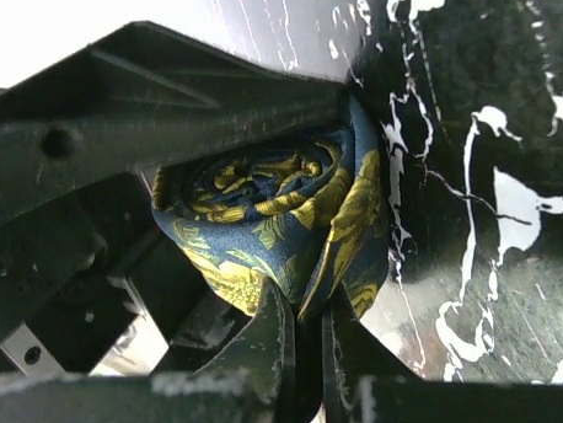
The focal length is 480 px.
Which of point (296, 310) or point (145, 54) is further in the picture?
point (145, 54)

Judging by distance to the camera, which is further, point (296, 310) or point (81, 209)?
point (81, 209)

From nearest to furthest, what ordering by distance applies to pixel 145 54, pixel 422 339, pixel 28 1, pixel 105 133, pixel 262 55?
pixel 105 133 → pixel 145 54 → pixel 422 339 → pixel 262 55 → pixel 28 1

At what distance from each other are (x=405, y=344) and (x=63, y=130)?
0.164m

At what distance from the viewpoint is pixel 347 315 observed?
0.109m

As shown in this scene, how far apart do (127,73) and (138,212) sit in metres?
0.066

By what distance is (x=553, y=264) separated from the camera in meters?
0.089

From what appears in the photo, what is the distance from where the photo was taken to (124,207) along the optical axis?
0.631ft

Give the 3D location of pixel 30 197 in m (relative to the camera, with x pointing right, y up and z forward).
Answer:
(-0.063, 0.004, 0.126)

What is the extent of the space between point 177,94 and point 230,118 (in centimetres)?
2.0

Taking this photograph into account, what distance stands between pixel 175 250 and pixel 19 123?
8.9 cm

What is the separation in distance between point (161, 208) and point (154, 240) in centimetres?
5.8

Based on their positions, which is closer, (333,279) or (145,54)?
(333,279)

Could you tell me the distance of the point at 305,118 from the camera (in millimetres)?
138

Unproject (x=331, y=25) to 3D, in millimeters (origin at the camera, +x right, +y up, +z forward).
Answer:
(15, 55, 142)

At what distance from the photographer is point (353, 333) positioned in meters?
0.096

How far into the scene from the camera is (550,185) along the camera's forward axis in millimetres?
81

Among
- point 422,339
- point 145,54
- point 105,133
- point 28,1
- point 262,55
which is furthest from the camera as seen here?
point 28,1

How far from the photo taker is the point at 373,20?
11.7 centimetres

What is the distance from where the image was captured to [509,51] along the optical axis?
7.7cm

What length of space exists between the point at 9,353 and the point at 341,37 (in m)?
0.145

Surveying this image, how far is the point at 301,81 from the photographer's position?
0.142 meters

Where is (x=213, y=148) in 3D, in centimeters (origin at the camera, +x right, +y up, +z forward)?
(-1.9, 1.7, 13.6)
